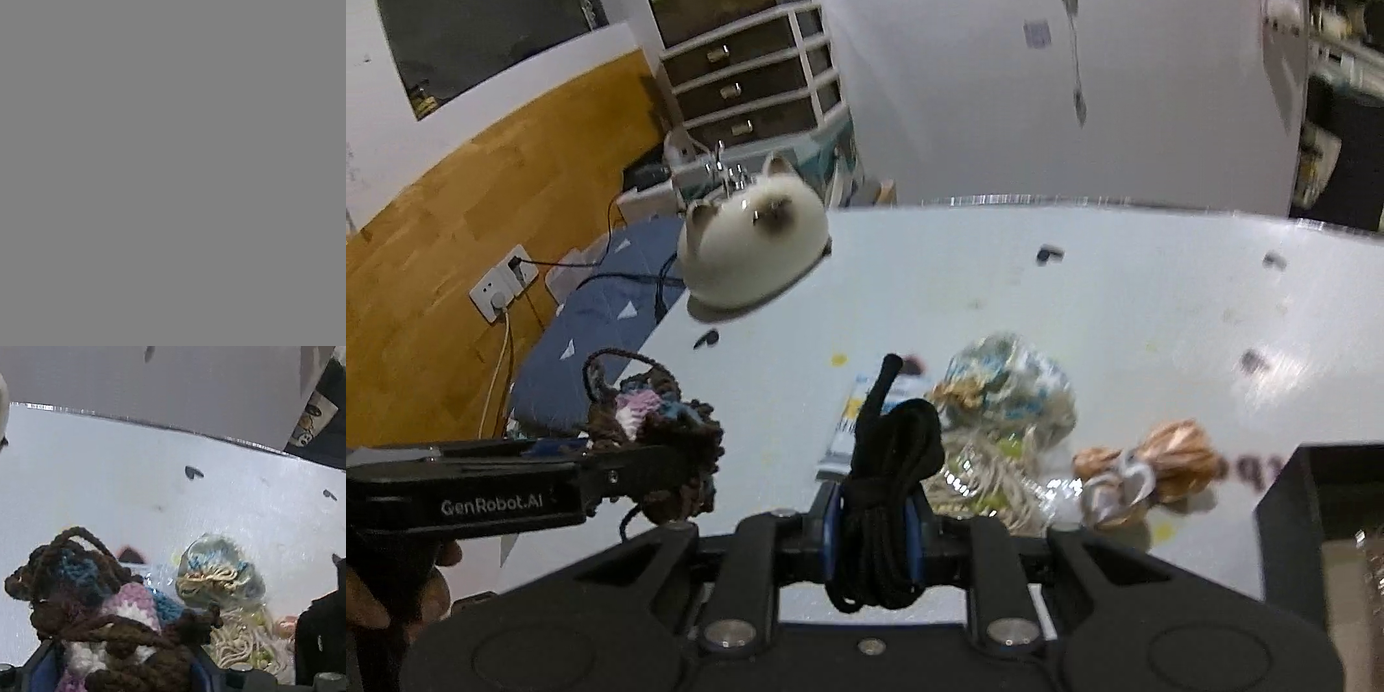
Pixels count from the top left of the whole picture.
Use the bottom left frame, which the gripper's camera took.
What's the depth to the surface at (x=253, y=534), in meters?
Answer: 0.479 m
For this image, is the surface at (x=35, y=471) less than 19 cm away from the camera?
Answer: no
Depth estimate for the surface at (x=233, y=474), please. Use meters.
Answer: 0.573 m
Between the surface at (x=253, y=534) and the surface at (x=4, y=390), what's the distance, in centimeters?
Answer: 33.0 cm
